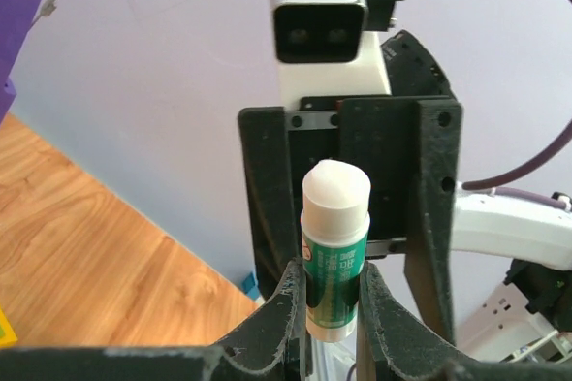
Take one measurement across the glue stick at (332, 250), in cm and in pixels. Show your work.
Actual span: about 1.8 cm
Opposite edges: (303, 250), (365, 252)
Apparent span = sqrt((365 - 303)^2 + (252 - 250)^2) = 62 px
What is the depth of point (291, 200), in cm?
19.3
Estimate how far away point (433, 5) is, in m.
0.64
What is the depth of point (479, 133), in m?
0.74
